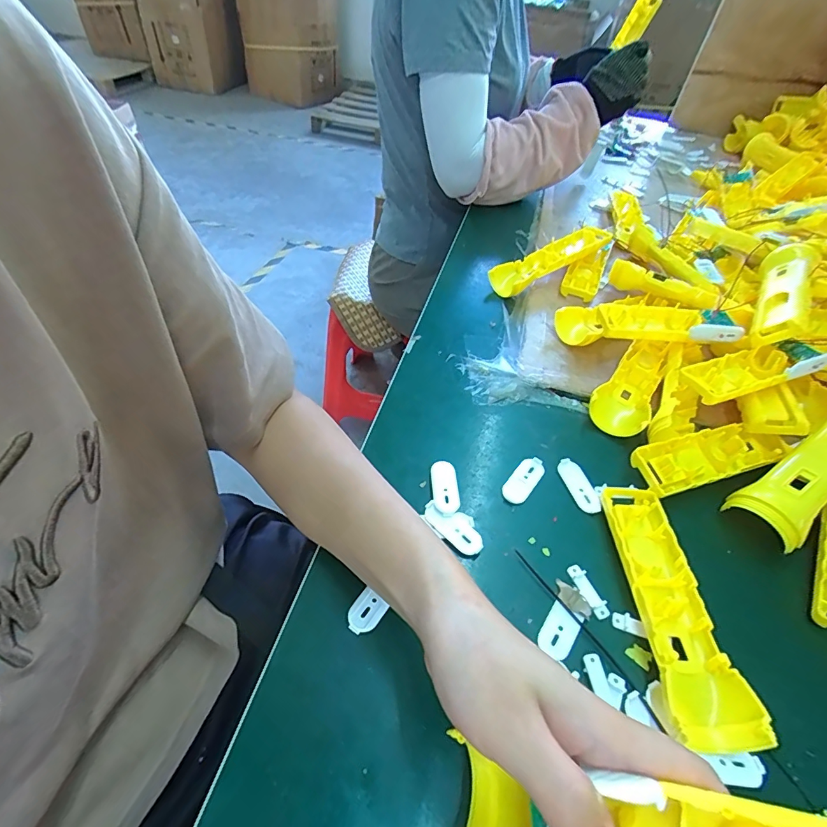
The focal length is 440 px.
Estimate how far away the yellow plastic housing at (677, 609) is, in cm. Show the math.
Opposite edges: (602, 492), (734, 754)
Physical span ≈ 19.5 cm
Span in pixels = √((734 - 602)² + (754 - 492)²) = 293 px
Depth = focal length × physical span / span in pixels = 440 × 19.5 / 293 = 29.3 cm
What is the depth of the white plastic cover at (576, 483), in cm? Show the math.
Opposite edges: (562, 459), (596, 513)
Physical span ≈ 5.3 cm
Span in pixels = √((596 - 562)² + (513 - 459)²) = 64 px
Depth = focal length × physical span / span in pixels = 440 × 5.3 / 64 = 36.4 cm
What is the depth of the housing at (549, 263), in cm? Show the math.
Opposite edges: (491, 287), (612, 233)
Physical span ≈ 16.7 cm
Span in pixels = √((612 - 491)² + (287 - 233)²) = 133 px
Depth = focal length × physical span / span in pixels = 440 × 16.7 / 133 = 55.2 cm
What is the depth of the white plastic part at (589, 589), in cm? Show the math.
Opposite edges: (571, 565), (607, 618)
Physical span ≈ 4.4 cm
Span in pixels = √((607 - 571)² + (618 - 565)²) = 64 px
Depth = focal length × physical span / span in pixels = 440 × 4.4 / 64 = 30.3 cm
